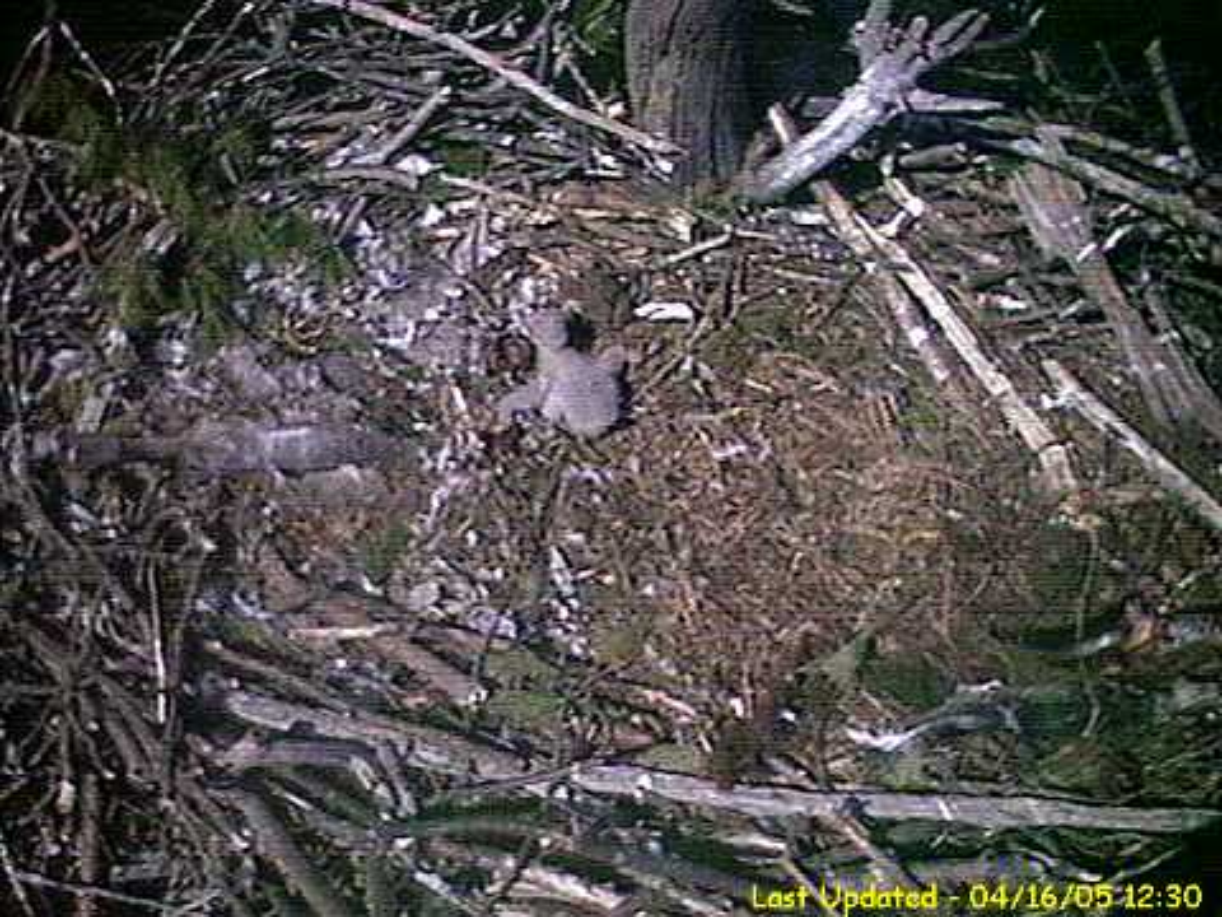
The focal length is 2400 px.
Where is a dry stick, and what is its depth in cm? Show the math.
Pixel: (961, 345)
Edges: (828, 184), (1075, 487)
Span in pixels = √((1075 − 828)² + (487 − 184)²) = 391 px
Real span ≈ 65.0 cm
Depth = focal length × real span / span in pixels = 2400 × 65.0 / 391 = 399.0 cm
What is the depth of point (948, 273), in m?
4.08
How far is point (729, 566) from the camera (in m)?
3.98
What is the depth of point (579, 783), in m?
3.76
